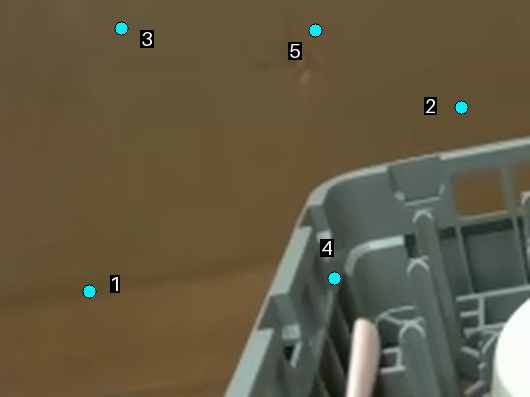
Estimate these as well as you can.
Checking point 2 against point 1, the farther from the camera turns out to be point 1.
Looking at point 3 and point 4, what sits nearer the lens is point 4.
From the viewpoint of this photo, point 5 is 23.4 inches away.
